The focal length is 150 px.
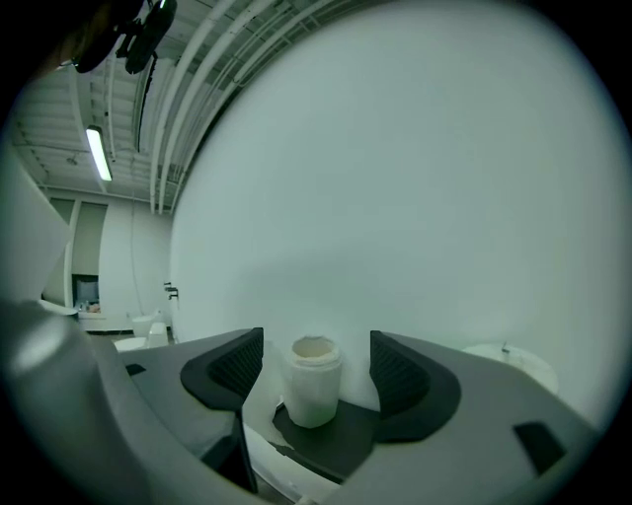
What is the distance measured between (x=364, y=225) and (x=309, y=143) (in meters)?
0.164

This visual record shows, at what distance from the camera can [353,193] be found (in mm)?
160

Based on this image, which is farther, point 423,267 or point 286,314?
point 286,314

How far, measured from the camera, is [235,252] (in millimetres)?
315

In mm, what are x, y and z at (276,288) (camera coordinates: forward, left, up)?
(226, 61, -54)

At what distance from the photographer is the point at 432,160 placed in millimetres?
110

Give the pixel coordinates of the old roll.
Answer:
(314, 390)

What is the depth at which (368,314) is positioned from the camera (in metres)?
0.144

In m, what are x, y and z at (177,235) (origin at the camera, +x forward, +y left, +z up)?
(1.197, 1.422, 0.192)

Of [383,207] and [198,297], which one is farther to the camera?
[198,297]

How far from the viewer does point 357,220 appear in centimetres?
15.5

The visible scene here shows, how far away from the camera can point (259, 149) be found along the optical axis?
292 millimetres

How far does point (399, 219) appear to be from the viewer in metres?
0.130

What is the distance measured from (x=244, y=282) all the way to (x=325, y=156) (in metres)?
0.271

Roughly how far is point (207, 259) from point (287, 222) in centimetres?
41.2

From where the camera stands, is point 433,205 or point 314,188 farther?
point 314,188

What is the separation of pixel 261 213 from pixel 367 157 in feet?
0.654

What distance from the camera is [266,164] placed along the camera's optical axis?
10.53 inches
